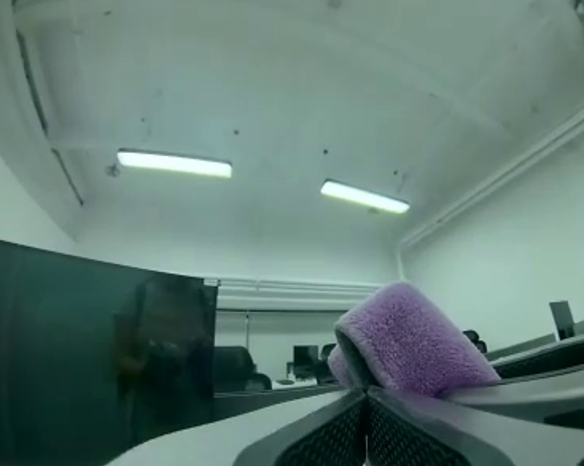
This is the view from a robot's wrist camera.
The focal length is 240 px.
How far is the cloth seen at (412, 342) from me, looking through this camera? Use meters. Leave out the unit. 0.087
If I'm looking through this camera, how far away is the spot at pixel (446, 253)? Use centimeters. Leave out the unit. 301.7
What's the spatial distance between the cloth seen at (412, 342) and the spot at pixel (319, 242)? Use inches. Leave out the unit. 147.2
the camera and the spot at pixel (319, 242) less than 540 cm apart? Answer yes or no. Yes.
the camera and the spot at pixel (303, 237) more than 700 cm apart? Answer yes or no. No.
